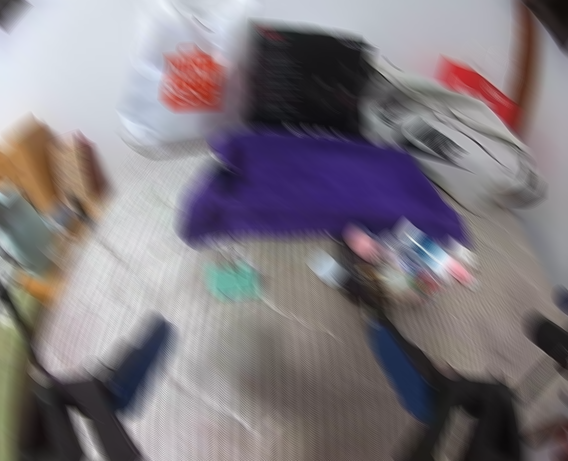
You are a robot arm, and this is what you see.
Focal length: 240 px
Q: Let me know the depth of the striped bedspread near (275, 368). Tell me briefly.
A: Maybe 16.3 cm.
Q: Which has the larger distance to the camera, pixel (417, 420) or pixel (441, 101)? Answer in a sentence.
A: It's pixel (441, 101).
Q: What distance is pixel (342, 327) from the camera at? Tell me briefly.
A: 19.4 cm, roughly.
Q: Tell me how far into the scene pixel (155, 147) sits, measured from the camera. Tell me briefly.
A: Maybe 37.2 cm.
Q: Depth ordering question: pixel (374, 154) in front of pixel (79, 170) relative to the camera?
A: yes
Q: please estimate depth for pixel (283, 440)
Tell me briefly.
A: Depth: 12.1 cm.
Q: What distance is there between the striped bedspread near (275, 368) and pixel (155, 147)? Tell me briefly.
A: About 40.8 cm.
